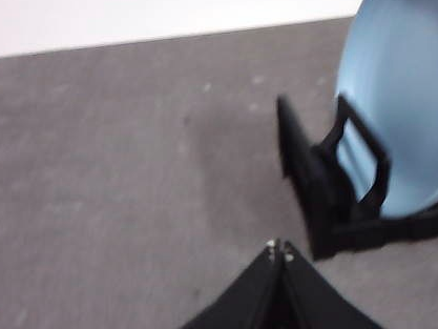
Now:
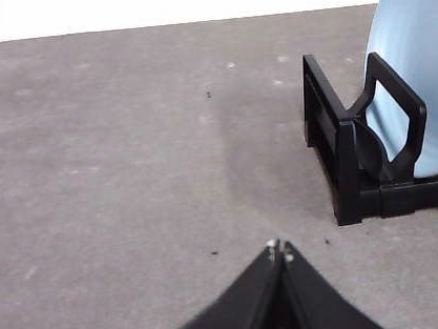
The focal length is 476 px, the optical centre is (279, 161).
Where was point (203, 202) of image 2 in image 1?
[184, 239]
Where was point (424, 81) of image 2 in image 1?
[391, 123]
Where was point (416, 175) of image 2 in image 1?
[383, 216]
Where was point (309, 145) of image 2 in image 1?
[284, 177]
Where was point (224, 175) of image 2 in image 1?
[204, 209]
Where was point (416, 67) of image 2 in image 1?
[383, 109]
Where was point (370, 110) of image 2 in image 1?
[341, 144]
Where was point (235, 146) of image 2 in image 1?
[214, 178]
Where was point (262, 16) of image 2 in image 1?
[236, 32]
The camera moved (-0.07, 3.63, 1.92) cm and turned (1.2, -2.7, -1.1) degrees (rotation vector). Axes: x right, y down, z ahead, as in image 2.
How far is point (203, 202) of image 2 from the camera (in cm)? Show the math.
Same point in image 1: (184, 239)
Lens distortion: small
Without the rotation = (184, 239) rotated by (-1.2, 2.7, 1.1) degrees = (205, 247)
Shift in y = 247 - 202 = 45 px
Pixels from centre = 247 - 161 = 86 px
Depth = (focal length · move down - pixels from centre · move ahead) / shift = (476 · 3.63 - 86 · 1.92) / 45 = (1727.88 - 165.12) / 45 = 1562.76 / 45 = 34.7 cm
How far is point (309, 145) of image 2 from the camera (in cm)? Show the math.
Same point in image 1: (284, 177)
Lens distortion: small
Without the rotation = (284, 177) rotated by (-1.2, 2.7, 1.1) degrees = (306, 187)
Shift in y = 187 - 145 = 42 px
Pixels from centre = 187 - 161 = 26 px
Depth = (focal length · move down - pixels from centre · move ahead) / shift = (476 · 3.63 - 26 · 1.92) / 42 = (1727.88 - 49.92) / 42 = 1677.96 / 42 = 40.0 cm
